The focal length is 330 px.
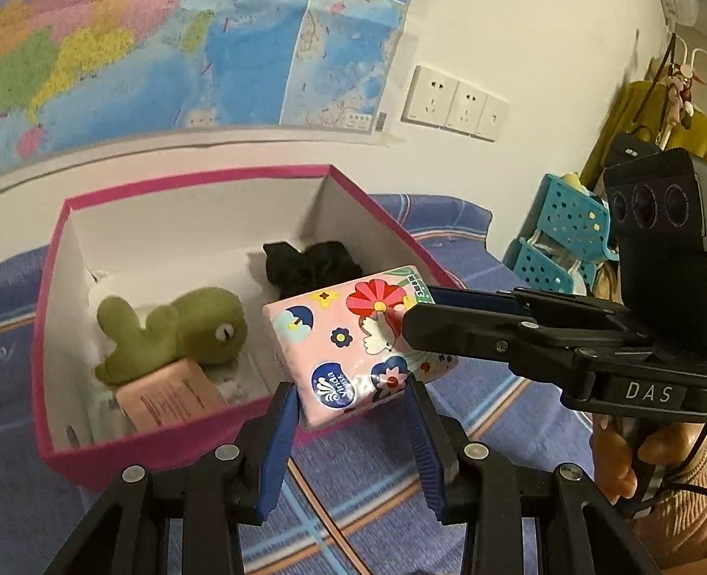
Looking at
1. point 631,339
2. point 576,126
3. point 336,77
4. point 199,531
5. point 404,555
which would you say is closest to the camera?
point 199,531

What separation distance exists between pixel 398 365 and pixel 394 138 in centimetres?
38.5

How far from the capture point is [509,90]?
1.524ft

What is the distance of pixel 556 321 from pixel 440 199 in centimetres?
43.2

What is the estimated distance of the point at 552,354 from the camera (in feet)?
0.29

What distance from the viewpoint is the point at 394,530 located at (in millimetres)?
184

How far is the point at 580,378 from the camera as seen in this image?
79 mm

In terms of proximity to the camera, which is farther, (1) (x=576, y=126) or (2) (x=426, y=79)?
(1) (x=576, y=126)

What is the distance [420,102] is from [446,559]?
20.03 inches

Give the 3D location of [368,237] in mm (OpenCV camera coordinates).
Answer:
(15, -50, 325)

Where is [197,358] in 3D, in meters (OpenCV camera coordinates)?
(-0.116, 0.051, 0.216)

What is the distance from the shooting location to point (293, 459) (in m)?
0.21

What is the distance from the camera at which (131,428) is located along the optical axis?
0.550 ft

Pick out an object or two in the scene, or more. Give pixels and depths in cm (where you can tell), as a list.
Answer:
- green frog plush (178, 332): 20.8 cm
- teal perforated rack (557, 237): 77.0 cm
- pink flowered tissue pack (352, 340): 12.6 cm
- small pink packet (170, 401): 17.8 cm
- pink box (56, 274)

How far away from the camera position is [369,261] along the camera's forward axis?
0.33m

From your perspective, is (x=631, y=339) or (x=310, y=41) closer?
(x=631, y=339)

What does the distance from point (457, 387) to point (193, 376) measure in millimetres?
242

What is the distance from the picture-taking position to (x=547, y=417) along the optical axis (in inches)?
11.43
